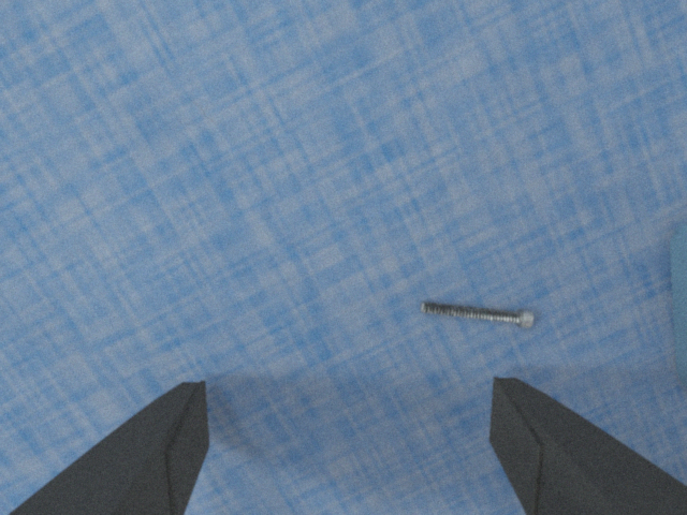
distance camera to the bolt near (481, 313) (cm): 13.0
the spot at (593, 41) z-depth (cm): 11.9
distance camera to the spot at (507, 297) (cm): 13.2
